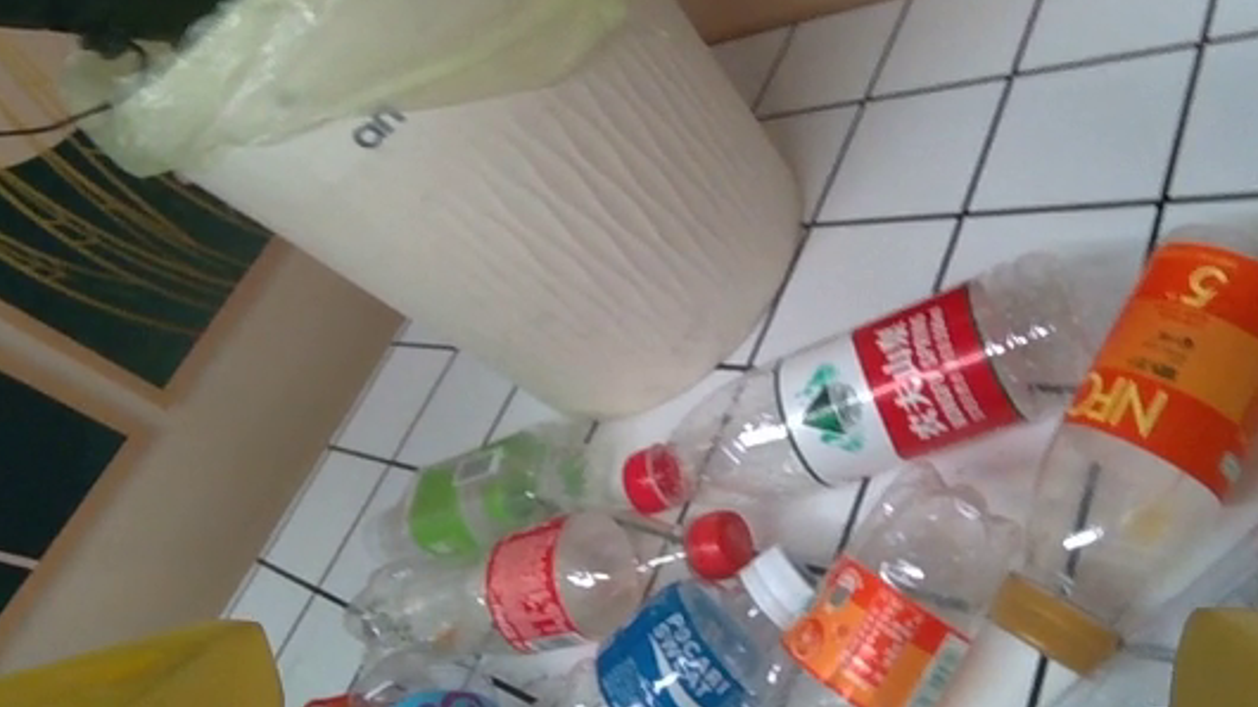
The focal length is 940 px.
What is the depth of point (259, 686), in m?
0.091
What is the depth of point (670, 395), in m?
0.538
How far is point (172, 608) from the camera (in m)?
0.745
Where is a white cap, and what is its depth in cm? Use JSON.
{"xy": [774, 582], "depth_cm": 37.2}
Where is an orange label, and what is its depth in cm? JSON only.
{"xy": [869, 641], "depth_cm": 32.4}
